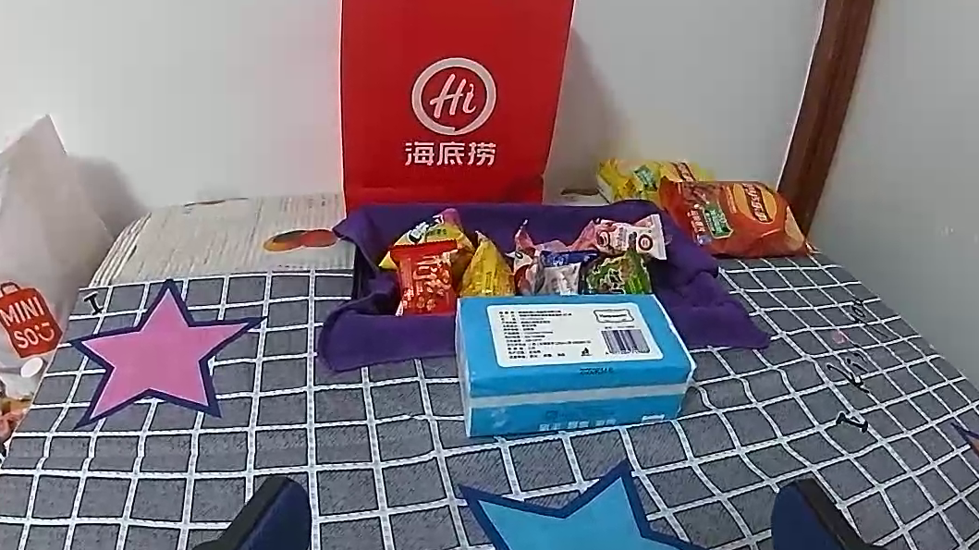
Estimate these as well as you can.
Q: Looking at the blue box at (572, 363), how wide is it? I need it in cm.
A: 9.9
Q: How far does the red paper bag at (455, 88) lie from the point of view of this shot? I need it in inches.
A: 20.8
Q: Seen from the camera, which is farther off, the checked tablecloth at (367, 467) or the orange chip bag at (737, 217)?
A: orange chip bag
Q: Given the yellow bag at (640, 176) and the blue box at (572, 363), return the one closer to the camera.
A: blue box
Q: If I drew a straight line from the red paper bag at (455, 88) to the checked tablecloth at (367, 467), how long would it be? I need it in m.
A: 0.374
